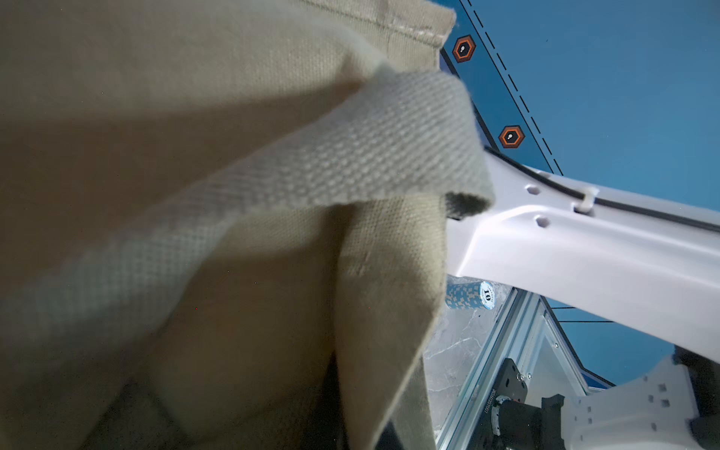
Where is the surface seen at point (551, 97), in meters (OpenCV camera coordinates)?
(0.364, -0.211, 0.460)

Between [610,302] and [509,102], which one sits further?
[509,102]

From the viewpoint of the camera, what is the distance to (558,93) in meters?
0.45

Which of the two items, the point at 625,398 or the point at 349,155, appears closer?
the point at 349,155

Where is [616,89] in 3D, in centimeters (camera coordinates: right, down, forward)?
(42.4, -19.7, 40.4)

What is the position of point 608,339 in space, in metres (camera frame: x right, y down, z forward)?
(0.577, 0.250, 0.566)

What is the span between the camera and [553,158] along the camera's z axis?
49.2 cm

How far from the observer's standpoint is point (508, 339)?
0.51 meters

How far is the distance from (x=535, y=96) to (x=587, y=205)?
464 millimetres

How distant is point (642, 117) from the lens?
39.7cm

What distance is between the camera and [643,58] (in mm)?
374

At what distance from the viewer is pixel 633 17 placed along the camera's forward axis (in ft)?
1.20

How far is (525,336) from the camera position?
547 millimetres

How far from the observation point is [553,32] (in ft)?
1.40

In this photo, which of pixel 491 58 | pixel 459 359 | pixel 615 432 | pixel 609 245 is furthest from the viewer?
pixel 491 58

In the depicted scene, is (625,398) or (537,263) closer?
(537,263)

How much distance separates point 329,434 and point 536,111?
60.6 centimetres

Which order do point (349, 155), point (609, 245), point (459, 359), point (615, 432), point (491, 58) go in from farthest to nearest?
point (491, 58) > point (459, 359) > point (615, 432) > point (609, 245) > point (349, 155)

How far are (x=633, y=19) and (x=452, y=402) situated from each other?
1.949ft

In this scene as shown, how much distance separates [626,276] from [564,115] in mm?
478

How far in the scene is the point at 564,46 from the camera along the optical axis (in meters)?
0.42

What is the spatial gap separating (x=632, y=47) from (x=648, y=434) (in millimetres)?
475

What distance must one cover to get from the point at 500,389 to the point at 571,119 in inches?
18.49
